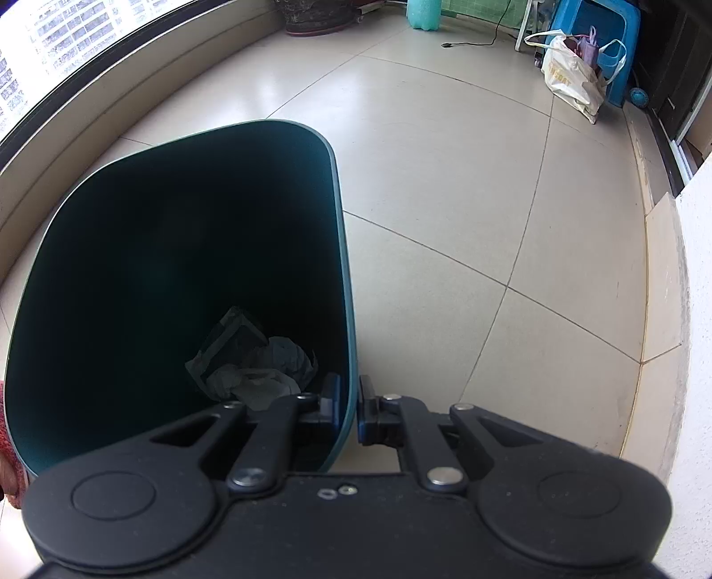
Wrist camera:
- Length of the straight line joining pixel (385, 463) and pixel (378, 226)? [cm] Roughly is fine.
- The distance is about 33 centimeters.
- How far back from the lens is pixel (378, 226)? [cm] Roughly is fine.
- Around 49 centimeters.
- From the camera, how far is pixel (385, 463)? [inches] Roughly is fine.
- About 14 inches.
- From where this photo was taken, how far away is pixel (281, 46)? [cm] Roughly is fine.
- The camera is 85 centimeters from pixel (281, 46).
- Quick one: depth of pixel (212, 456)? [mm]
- About 64 millimeters.
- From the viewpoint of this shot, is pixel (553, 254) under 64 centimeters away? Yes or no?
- yes
